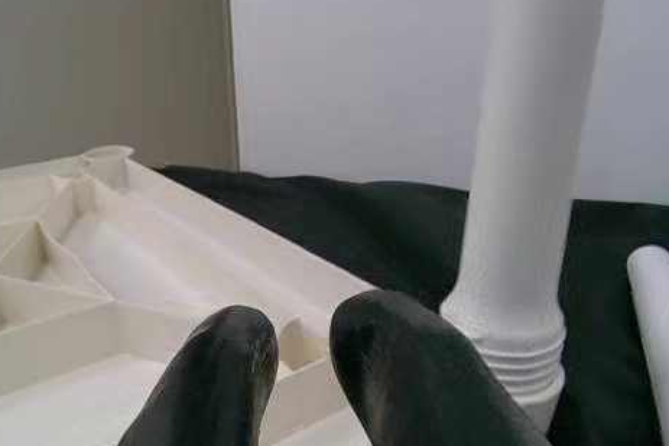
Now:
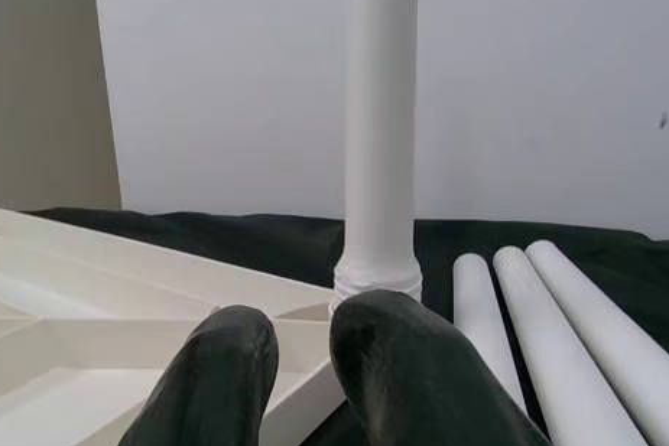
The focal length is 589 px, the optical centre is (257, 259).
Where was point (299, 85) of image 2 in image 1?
[436, 50]
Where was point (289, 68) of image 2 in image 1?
[426, 31]
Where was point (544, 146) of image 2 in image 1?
out of view
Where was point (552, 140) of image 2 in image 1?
out of view
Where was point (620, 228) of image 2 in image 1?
out of view
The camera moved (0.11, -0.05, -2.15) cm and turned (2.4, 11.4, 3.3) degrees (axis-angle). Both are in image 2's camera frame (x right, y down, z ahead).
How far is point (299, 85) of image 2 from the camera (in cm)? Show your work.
Same point in image 1: (436, 50)
Lens distortion: small
Corrected for the turn = (436, 50) rotated by (-2.4, -11.4, -3.3) degrees = (301, 78)
Shift in y = 78 - 85 = -7 px, too small to triangulate
Depth: about 58.3 cm
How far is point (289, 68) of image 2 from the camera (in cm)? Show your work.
Same point in image 1: (426, 31)
Lens distortion: small
Corrected for the turn = (426, 31) rotated by (-2.4, -11.4, -3.3) degrees = (291, 60)
Shift in y = 60 - 68 = -8 px, too small to triangulate
Depth: about 58.2 cm
